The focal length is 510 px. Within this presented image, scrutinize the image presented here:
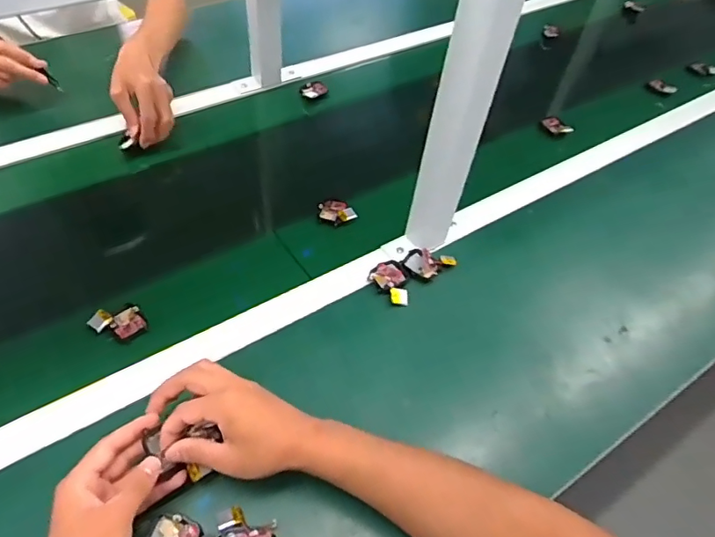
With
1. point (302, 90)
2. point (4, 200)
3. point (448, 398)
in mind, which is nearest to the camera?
point (448, 398)

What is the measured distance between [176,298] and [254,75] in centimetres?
44.6

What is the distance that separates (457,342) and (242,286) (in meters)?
0.265

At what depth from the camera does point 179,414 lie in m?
0.429

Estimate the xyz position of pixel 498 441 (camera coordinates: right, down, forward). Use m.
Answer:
(0.143, 0.176, 0.522)

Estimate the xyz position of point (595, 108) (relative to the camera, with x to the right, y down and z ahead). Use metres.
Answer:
(0.468, -0.314, 1.018)

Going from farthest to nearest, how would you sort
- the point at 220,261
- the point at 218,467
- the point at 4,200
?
1. the point at 4,200
2. the point at 220,261
3. the point at 218,467

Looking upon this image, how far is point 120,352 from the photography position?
0.546 m

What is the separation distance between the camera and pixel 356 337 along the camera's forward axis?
22.58 inches

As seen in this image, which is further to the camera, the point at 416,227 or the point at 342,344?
the point at 416,227

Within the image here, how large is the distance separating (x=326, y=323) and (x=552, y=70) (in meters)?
1.330

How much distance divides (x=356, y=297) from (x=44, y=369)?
1.129 feet

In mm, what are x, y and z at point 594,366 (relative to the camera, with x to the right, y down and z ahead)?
(265, 110, 579)

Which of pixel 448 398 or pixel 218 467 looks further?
pixel 448 398

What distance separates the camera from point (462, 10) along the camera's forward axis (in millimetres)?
448

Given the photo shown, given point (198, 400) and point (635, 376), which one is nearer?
point (198, 400)

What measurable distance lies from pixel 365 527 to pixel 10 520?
0.334m

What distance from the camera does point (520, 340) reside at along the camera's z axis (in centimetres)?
58.4

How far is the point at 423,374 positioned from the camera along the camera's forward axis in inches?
21.43

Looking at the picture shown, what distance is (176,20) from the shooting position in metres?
0.855

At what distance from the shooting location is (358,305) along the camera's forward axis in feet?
1.969

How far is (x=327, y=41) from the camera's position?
1.148 meters
